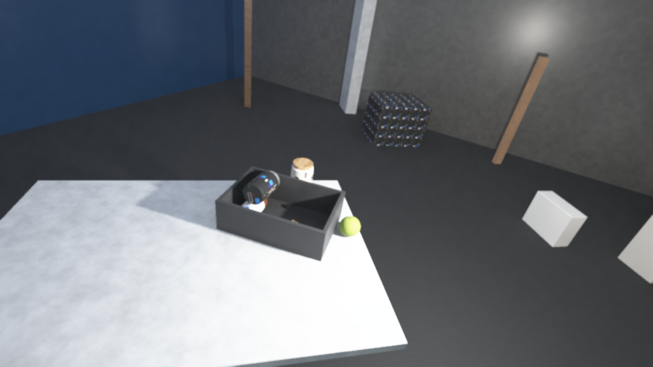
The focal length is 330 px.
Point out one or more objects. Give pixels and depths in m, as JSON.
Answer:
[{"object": "jar", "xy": [261, 187], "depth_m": 1.121}]

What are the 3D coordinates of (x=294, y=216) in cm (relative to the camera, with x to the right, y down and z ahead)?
(-12.3, 12.5, 125.1)

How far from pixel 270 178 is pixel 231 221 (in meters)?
0.205

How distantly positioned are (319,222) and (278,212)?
0.530ft

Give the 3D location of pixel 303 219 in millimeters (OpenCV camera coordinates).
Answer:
(-86, 136, 1244)

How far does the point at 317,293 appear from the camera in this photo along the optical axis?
96.6cm

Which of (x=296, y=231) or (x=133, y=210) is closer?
(x=296, y=231)

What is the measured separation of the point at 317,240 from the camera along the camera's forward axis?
1.036 m

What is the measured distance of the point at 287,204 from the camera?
4.249ft

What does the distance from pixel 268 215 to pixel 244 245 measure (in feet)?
0.463

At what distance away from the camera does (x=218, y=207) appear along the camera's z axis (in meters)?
1.089

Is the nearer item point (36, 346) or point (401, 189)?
point (36, 346)

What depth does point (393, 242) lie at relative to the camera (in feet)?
6.990

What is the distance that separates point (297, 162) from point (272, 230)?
36.2cm

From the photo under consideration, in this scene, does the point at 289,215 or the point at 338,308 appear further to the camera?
the point at 289,215

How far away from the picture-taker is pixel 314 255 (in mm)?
1069

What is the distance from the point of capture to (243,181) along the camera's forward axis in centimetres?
122.6

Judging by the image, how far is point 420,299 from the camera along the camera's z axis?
176.3 centimetres
